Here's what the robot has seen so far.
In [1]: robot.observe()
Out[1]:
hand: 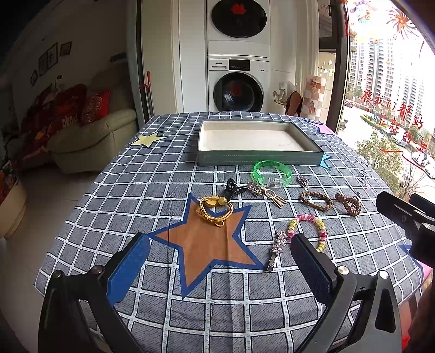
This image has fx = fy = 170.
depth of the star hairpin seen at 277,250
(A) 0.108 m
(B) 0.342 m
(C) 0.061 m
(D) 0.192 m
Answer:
D
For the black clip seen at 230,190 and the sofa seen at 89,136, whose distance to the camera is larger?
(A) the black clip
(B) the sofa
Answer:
B
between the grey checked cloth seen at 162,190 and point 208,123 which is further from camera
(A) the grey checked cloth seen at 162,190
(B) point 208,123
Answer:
B
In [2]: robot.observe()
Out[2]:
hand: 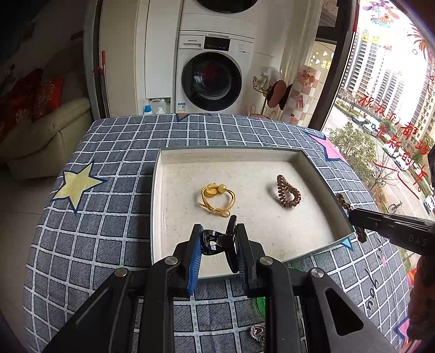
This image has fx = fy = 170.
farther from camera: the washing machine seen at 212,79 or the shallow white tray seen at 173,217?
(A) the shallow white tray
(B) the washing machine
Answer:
B
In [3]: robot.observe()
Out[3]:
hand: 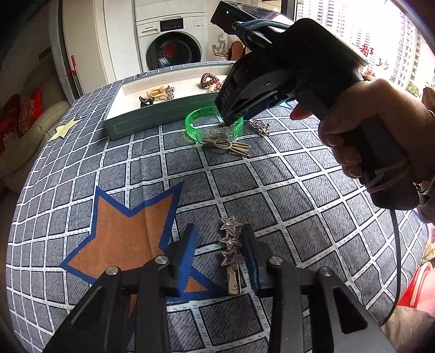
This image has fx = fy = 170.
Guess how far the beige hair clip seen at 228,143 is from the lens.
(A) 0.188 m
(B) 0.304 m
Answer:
A
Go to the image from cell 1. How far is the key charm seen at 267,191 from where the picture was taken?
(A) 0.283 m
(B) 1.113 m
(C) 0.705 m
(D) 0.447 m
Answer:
A
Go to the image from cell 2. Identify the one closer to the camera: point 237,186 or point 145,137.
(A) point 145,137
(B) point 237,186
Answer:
B
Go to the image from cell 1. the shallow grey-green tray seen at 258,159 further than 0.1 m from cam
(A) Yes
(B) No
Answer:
A
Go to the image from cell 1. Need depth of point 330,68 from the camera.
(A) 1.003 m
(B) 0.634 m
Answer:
A
